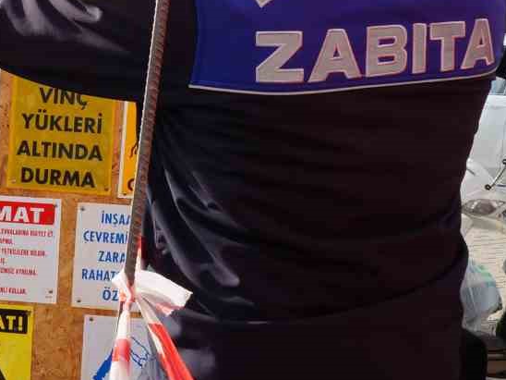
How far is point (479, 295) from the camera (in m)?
5.344
